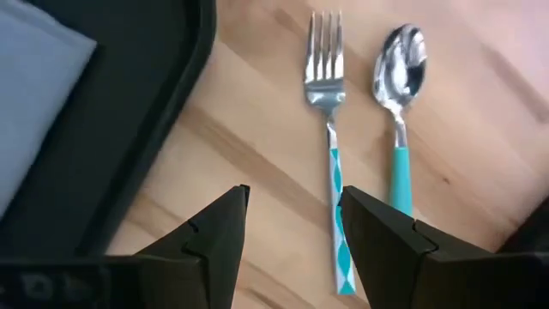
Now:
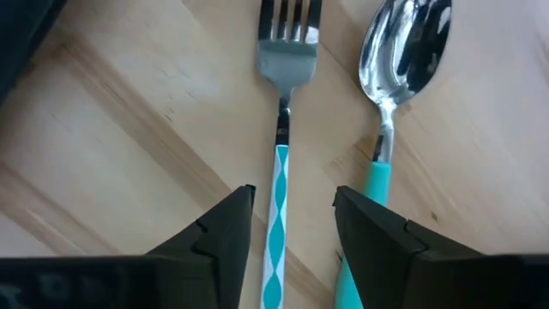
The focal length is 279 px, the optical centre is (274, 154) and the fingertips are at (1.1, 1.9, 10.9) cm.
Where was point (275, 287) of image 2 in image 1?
[345, 252]
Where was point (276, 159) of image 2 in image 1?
[331, 157]
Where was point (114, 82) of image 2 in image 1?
[216, 128]
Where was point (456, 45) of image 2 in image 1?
[433, 61]
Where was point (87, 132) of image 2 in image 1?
[201, 165]
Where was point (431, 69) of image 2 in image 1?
[421, 80]
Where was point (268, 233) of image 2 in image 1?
[334, 212]
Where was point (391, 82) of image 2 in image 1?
[396, 94]
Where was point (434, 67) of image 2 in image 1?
[423, 78]
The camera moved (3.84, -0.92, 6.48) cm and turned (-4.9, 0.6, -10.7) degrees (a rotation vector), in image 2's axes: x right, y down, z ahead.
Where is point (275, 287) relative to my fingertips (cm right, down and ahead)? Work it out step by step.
In image 1: (345, 252)
Lens distortion: small
Corrected for the turn = (345, 252) rotated by (4.9, -0.6, 10.7) degrees = (323, 237)
Disparity in y = 237 - 287 = -50 px
Pixels from centre = 237 - 154 = 83 px
Depth = (focal length · move down - pixels from centre · move ahead) / disparity = (279 · (-0.92) - 83 · 6.48) / (-50) = (-256.68 - 537.84) / (-50) = -794.52 / (-50) = 15.9 cm
Right of the camera = (x - centre x) · depth / focal length = (275 - 274) · 15.9 / 279 = 0.1 cm
Down from the camera = (y - centre y) · depth / focal length = (287 - 154) · 15.9 / 279 = 7.6 cm
Offset = (right, down, depth) - fingertips = (0.1, 7.6, 15.9) - (1.1, 1.9, 10.9) = (-1.0, 5.7, 5.0) cm
Is that point where the fingertips would close? no
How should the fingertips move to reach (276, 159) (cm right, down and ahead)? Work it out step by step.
In image 1: (331, 157)
Lens distortion: small
Corrected for the turn = (331, 157) rotated by (4.9, -0.6, 10.7) degrees = (329, 144)
Disparity in x = 329 - 276 = 53 px
Pixels from centre = 329 - 274 = 55 px
Depth = (focal length · move right - pixels from centre · move ahead) / disparity = (279 · 3.84 - 55 · 6.48) / 53 = (1071.36 - 356.4) / 53 = 714.96 / 53 = 13.5 cm
Right of the camera = (x - centre x) · depth / focal length = (276 - 274) · 13.5 / 279 = 0.1 cm
Down from the camera = (y - centre y) · depth / focal length = (159 - 154) · 13.5 / 279 = 0.2 cm
Offset = (right, down, depth) - fingertips = (0.1, 0.2, 13.5) - (1.1, 1.9, 10.9) = (-1.0, -1.7, 2.6) cm
Is that point where the fingertips would close? no
